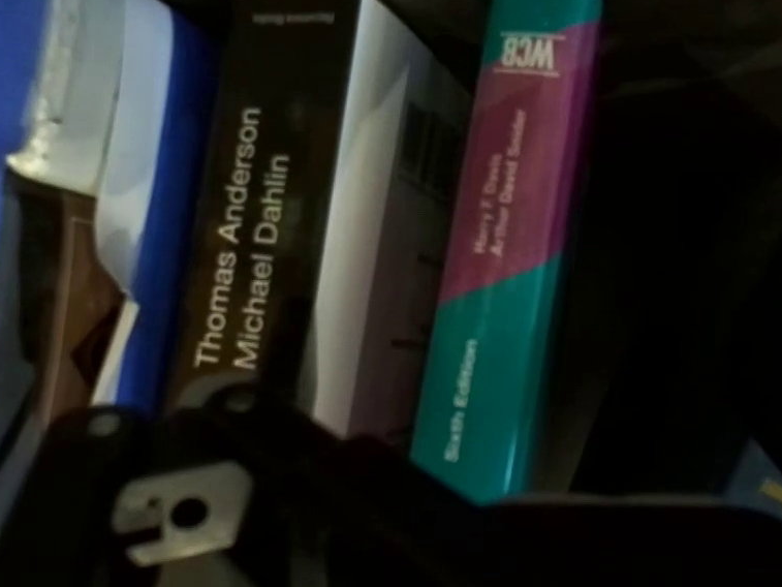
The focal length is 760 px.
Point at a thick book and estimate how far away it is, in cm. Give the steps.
Position in the image: (478, 413)
Edges: (452, 229), (563, 247)
Size in pixels = sqrt((563 - 452)^2 + (247 - 229)^2) = 112 px
Actual size ≈ 2.2 cm
Depth = focal length * actual size / size in pixels = 760 * 2.2 / 112 = 14.9 cm
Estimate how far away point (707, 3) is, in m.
0.163
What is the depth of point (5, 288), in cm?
15.3
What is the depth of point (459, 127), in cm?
22.2
